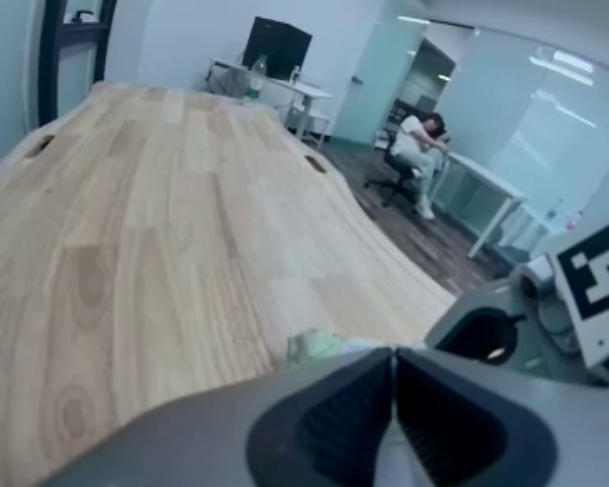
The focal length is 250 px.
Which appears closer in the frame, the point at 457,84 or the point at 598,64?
the point at 598,64

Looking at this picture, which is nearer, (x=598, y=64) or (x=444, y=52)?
(x=598, y=64)

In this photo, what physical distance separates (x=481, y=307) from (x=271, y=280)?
0.256 meters

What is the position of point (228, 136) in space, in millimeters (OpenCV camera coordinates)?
(-231, -301, 718)

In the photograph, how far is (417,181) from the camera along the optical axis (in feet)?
7.201

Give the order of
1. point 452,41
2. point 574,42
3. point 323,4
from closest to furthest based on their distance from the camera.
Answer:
point 574,42, point 323,4, point 452,41

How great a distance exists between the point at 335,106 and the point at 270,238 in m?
3.548

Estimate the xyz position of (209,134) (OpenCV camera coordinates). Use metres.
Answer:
(-0.277, -0.296, 0.695)

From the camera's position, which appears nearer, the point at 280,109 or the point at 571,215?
the point at 571,215

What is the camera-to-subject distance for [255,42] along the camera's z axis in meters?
1.997

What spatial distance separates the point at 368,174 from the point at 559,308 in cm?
323.0

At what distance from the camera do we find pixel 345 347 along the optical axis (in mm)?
208

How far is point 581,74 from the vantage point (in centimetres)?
118.9

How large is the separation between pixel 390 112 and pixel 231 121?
146.85 inches

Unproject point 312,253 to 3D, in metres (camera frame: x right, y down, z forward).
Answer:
(0.011, 0.016, 0.410)

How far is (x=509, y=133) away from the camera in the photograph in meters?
2.035

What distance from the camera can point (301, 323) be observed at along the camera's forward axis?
302 mm

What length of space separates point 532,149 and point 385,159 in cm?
165.8

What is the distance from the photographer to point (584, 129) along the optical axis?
1.297 m

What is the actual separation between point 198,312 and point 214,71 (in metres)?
2.932

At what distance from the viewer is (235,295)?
31.5 centimetres

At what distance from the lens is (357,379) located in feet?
0.276

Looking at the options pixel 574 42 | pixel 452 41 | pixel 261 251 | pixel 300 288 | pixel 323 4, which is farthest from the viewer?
pixel 452 41
